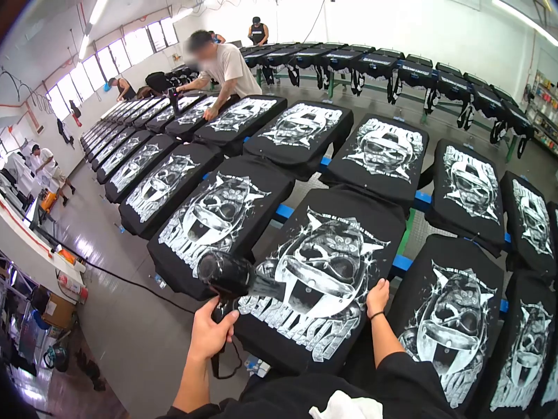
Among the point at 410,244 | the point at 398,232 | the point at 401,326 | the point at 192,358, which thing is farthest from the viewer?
the point at 410,244

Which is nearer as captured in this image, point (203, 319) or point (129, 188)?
point (203, 319)

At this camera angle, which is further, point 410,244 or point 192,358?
point 410,244

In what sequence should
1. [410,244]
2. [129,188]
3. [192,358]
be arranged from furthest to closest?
[410,244]
[129,188]
[192,358]

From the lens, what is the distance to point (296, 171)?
99.4 centimetres

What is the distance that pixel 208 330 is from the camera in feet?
1.081

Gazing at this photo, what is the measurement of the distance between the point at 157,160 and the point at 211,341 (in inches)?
53.11

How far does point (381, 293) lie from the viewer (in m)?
0.537

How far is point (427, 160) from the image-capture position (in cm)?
226.1

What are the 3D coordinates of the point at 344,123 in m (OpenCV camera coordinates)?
(0.392, -0.524, 1.196)

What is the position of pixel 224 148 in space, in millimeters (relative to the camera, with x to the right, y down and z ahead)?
(-322, -359, 1206)

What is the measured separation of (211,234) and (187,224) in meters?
0.149

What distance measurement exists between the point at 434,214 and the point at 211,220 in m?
0.929

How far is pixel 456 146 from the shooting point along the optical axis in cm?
87.2

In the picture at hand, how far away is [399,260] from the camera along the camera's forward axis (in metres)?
0.652

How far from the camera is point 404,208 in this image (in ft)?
2.512

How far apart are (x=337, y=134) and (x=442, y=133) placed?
241.2cm

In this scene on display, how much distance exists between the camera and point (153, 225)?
92.4cm

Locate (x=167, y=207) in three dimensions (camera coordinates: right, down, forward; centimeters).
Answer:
(-56.0, -1.0, 97.4)

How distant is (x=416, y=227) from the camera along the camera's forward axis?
1567mm

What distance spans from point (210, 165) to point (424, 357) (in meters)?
1.259

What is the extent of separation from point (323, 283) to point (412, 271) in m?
0.309
